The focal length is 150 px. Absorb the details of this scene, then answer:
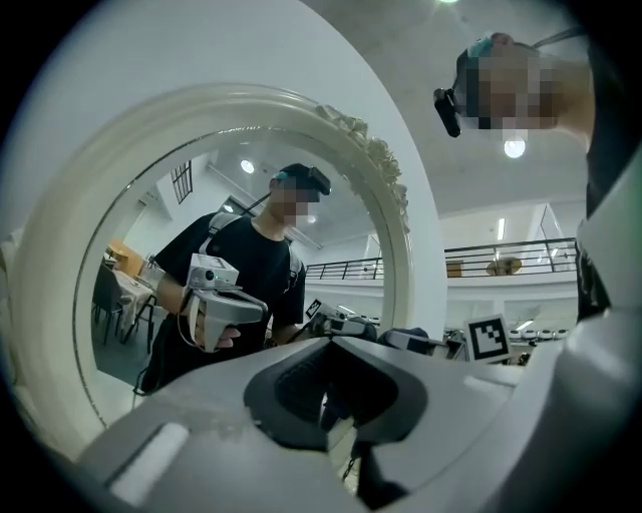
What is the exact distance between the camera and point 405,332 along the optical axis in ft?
0.725

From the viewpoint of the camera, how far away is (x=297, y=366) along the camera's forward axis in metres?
0.072

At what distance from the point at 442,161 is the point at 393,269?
4251 mm

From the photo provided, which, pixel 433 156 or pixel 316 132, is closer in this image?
pixel 316 132

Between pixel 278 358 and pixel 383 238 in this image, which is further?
pixel 383 238

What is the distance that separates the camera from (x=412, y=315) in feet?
1.020

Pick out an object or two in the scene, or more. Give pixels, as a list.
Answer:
- glass (232, 282)

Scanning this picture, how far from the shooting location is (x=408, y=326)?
302 mm

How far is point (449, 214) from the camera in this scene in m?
3.390

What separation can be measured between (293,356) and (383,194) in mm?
322

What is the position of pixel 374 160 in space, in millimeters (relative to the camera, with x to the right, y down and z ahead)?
(94, -189, 249)

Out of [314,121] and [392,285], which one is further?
[392,285]

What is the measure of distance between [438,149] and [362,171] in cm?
416.8

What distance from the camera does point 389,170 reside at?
0.874 ft

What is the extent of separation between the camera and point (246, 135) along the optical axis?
0.454 ft

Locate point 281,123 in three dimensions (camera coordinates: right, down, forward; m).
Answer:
(-0.053, -0.169, 0.146)

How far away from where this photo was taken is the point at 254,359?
74mm

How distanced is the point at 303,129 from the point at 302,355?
254mm
